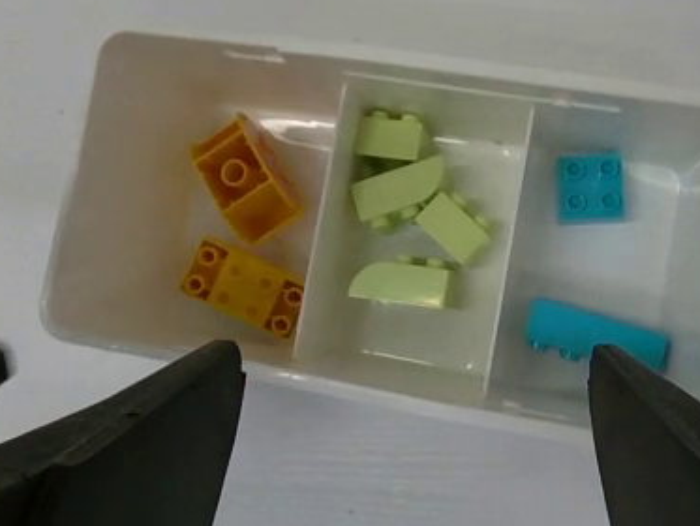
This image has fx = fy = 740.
Distance from the fingertips to the white tray @ (663, 269): 25 centimeters.
The side-to-side move that centers the gripper on the small teal lego @ (588, 177) is 8 centimeters to the right.
For the fingertips to be even with the small teal lego @ (588, 177), the arm must advance 18 centimeters.
